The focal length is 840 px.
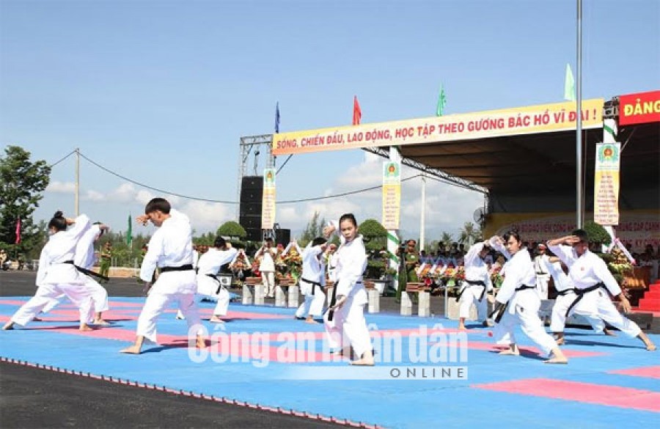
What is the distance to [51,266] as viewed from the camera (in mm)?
12156

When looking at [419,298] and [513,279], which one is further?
[419,298]

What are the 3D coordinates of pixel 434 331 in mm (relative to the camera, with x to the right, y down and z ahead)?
(1750, 1952, 14078)

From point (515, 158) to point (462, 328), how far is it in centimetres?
1745

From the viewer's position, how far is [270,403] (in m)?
6.62

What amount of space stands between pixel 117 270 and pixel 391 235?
881 inches

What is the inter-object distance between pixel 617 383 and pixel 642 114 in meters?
13.6

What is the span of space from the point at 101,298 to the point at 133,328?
859 mm

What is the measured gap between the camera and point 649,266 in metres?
23.2

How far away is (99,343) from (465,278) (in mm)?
6525

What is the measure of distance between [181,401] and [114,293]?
63.9 ft

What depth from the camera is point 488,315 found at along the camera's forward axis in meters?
16.4

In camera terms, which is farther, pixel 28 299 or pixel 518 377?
pixel 28 299

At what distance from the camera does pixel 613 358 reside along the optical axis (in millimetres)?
10664

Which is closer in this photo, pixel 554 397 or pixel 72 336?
pixel 554 397

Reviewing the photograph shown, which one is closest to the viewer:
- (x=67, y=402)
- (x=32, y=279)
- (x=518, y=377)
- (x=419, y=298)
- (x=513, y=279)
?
(x=67, y=402)

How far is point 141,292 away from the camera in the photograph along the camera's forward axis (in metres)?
26.7

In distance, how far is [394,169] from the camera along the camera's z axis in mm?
25141

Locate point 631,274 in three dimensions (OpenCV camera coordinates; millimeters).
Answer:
(7686, 1535, 21469)

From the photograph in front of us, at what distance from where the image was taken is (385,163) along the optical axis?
82.7ft

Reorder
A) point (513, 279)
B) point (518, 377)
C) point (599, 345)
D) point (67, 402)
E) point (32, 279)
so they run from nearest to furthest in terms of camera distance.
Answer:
point (67, 402) → point (518, 377) → point (513, 279) → point (599, 345) → point (32, 279)

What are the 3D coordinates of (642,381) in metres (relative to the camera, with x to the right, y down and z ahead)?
(3.15, 1.69, 8.50)

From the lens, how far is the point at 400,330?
14.0 meters
